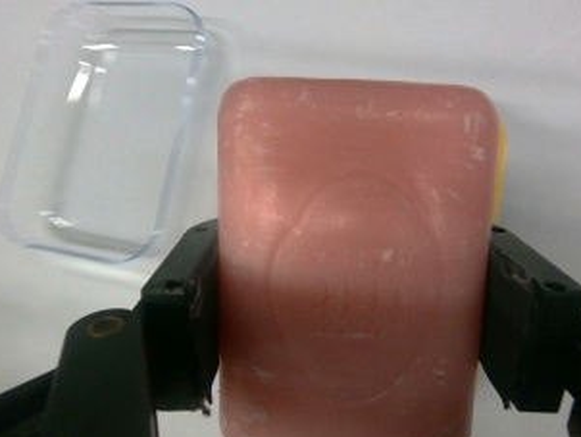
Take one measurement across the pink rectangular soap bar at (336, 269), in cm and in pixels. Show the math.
Real size ~ 4.5 cm
Endpoints: (219, 268), (483, 272)
Size in pixels = sqrt((483 - 219)**2 + (272 - 268)**2) = 264 px
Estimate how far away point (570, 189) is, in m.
0.179
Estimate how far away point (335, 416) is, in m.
0.071
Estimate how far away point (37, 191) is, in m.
0.247
